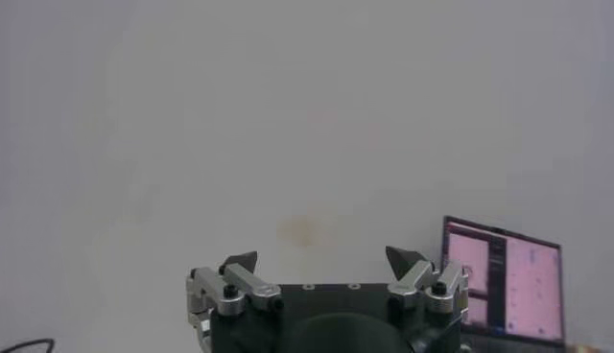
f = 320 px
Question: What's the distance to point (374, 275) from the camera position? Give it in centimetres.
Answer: 74.8 cm or so.

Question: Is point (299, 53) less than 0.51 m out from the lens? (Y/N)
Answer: N.

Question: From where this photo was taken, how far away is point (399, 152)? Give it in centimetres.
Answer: That's 80.5 cm.

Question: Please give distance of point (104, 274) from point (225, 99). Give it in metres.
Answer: Around 0.435 m, point to point.

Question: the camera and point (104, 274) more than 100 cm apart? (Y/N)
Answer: N.

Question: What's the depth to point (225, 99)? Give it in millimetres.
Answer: I'd estimate 712 mm.

